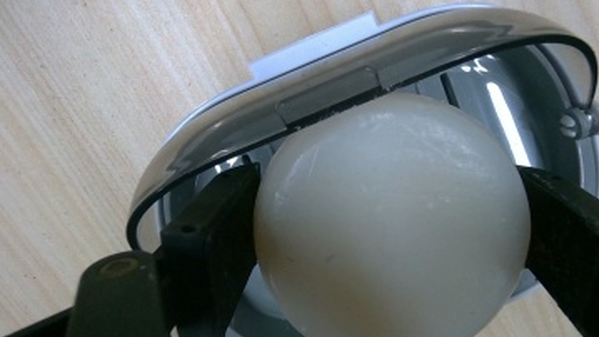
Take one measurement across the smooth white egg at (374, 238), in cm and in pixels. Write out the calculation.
Physical size ≈ 6.2 cm
Opposite edges: (267, 282), (521, 180)
Size in pixels = sqrt((521 - 267)^2 + (282 - 180)^2) = 274 px
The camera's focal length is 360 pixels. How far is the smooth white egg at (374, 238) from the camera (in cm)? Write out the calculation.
Depth = focal length * physical size / size in pixels = 360 * 6.2 / 274 = 8.1 cm
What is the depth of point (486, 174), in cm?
7.7
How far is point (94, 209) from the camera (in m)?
0.147
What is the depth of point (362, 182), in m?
0.075
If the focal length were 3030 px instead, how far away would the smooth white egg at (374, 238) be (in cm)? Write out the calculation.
Depth = focal length * physical size / size in pixels = 3030 * 6.2 / 274 = 68.6 cm
